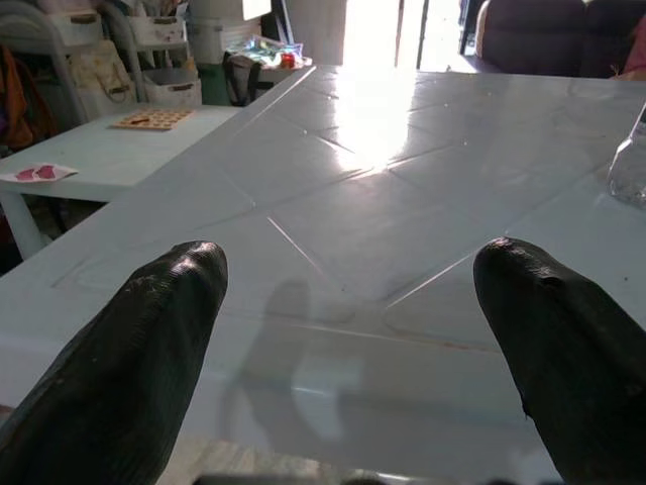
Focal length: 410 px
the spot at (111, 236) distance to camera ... 0.23 m.
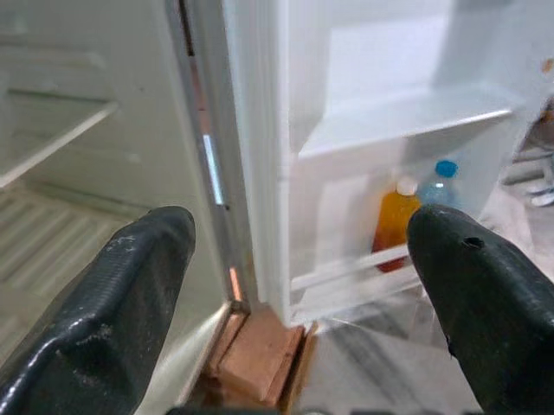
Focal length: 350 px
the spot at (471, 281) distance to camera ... 0.07 m.
